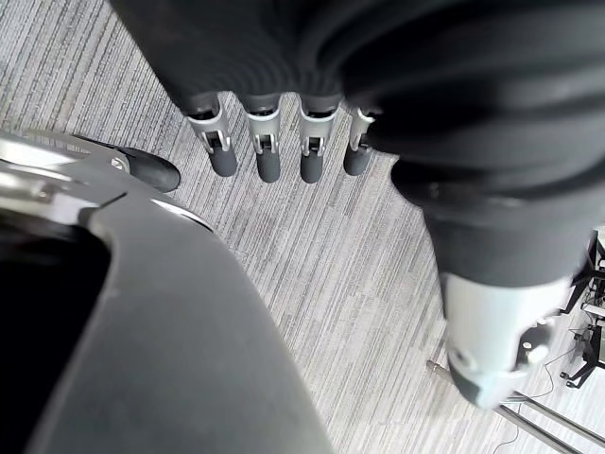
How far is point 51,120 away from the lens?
0.46 metres

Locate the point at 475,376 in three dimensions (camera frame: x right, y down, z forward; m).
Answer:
(0.049, 0.039, 0.088)

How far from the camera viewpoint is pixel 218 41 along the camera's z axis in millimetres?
63

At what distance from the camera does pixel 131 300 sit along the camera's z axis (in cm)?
7.9

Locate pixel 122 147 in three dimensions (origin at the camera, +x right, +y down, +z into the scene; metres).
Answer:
(-0.309, -0.160, 0.493)

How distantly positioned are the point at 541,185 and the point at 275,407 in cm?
7.1

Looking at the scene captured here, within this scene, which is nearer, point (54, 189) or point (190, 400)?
point (190, 400)

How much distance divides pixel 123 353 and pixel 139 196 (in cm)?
11.0

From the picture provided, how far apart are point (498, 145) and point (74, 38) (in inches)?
24.52

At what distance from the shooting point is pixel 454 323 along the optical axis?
3.15 inches

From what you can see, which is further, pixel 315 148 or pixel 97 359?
pixel 315 148

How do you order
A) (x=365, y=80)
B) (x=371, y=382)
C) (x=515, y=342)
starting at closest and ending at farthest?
(x=365, y=80) < (x=515, y=342) < (x=371, y=382)

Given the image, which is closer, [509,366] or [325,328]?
[509,366]

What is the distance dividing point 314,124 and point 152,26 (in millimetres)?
77

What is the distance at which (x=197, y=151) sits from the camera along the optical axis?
565 mm

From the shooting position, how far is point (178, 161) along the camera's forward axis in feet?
1.81

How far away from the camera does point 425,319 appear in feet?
3.96

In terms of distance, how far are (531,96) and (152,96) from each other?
0.60 m

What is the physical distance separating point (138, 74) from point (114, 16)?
3.20 inches

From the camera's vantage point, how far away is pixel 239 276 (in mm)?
122

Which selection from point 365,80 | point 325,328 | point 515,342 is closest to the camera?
point 365,80

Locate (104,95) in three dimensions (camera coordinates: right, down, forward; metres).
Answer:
(-0.328, -0.237, 0.475)

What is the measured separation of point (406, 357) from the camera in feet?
3.92
